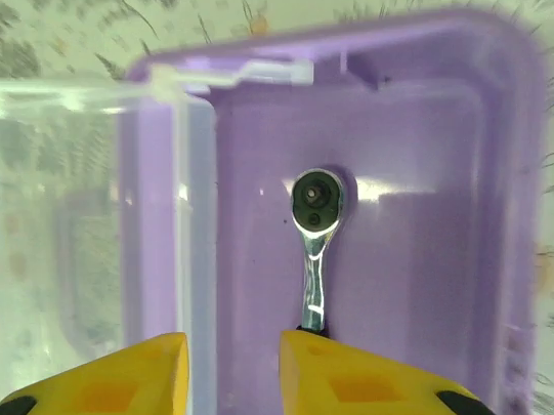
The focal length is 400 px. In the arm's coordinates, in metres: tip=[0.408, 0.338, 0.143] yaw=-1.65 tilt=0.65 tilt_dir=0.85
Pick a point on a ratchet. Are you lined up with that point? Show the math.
Ratchet: pixel (317, 207)
Going straight down, the gripper lands at: (362, 254)
Error right in the image ≈ -0.017 m
Error up in the image ≈ 0.025 m
Image right, in the arm's axes = (cos(yaw), sin(yaw)) = (cos(-1.65), sin(-1.65)) = (-0.079, -0.997)
Image up, in the arm's axes = (-sin(yaw), cos(yaw)) = (0.997, -0.079)
Move = error right · image right + error up · image up = -0.017 · (-0.079, -0.997) + 0.025 · (0.997, -0.079) = (0.026, 0.015) m
Goal = tip + move = (0.408, 0.338) + (0.026, 0.015) = (0.434, 0.353) m
Length of the move = √(0.026² + 0.015²) = 0.030 m
Lined up (within 0.02 m)? 0.030 ≥ 0.02, so no
